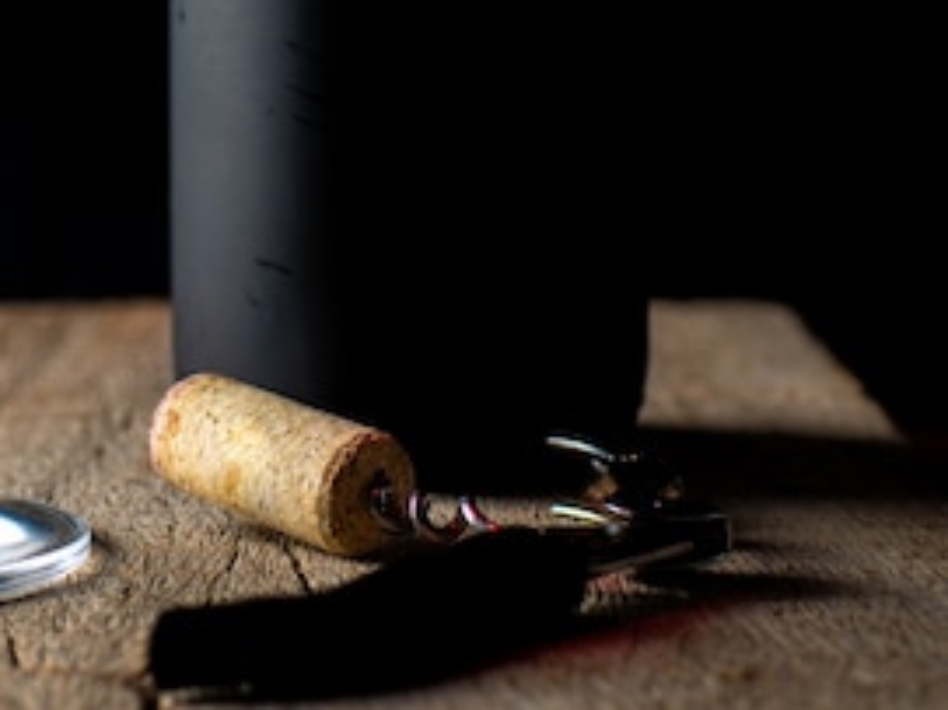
The cork is how far from the camera? [centimeters] Roughly is fine. Digits only.
Answer: 73
